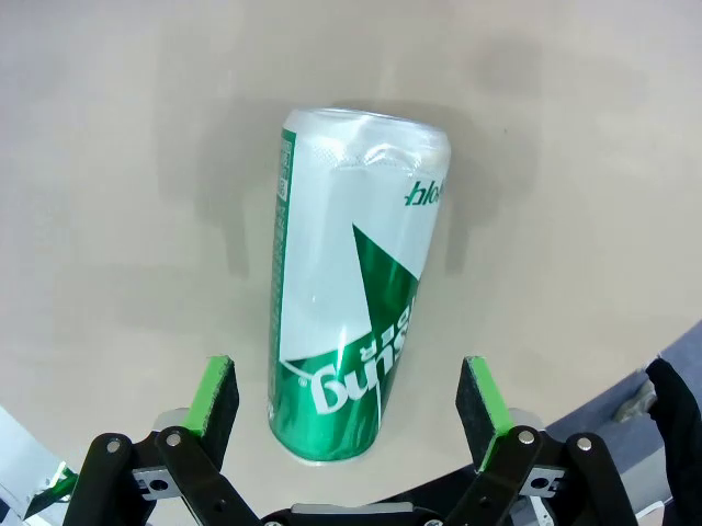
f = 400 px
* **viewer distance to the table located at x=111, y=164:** 0.146 m
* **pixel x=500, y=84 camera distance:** 0.137 m
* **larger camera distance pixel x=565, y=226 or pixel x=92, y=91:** Pixel x=565, y=226
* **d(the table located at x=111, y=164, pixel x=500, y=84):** 0.166 m
